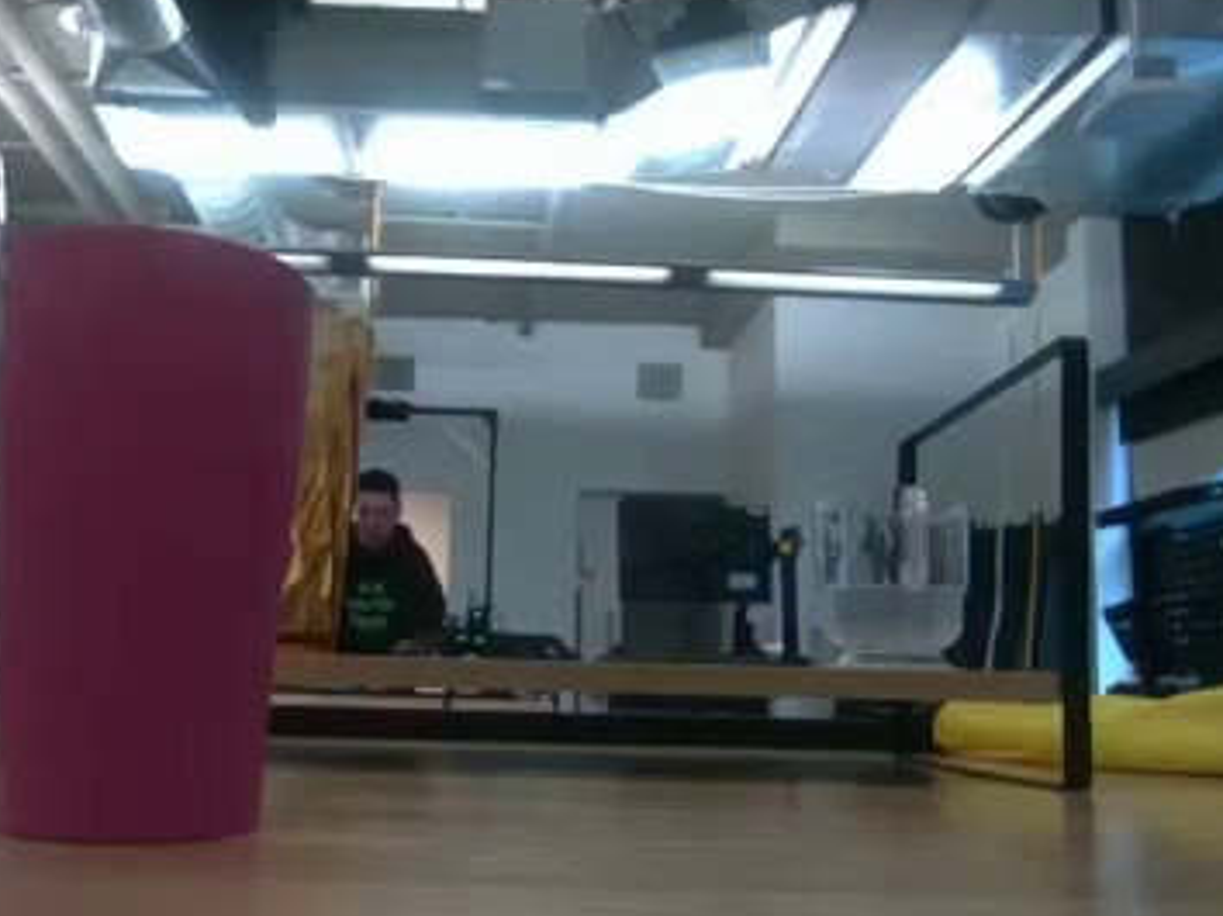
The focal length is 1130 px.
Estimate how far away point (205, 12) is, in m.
0.434
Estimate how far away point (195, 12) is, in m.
0.434
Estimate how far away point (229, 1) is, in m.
0.434
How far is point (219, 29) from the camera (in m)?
0.436
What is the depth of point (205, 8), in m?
0.434
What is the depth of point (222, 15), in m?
0.435
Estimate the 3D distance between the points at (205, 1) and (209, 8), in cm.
0.3
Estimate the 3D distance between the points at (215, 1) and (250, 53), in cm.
2.2
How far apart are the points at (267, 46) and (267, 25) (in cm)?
0.9
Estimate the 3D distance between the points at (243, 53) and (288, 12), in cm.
12.1
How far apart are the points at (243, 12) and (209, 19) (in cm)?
1.4
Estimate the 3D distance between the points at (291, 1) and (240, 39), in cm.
12.0
